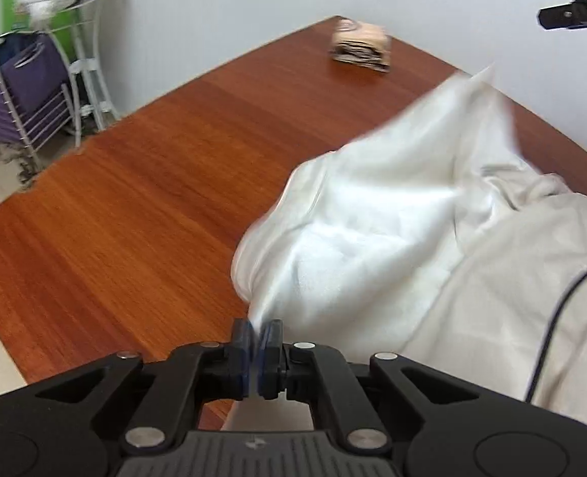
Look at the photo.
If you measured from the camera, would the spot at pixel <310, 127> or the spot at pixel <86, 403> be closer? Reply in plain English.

The spot at pixel <86, 403> is closest.

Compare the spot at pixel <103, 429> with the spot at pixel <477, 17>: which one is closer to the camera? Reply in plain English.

The nearer one is the spot at pixel <103, 429>.

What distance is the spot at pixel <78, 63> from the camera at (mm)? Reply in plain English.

The camera is 1025 mm from the spot at pixel <78, 63>.

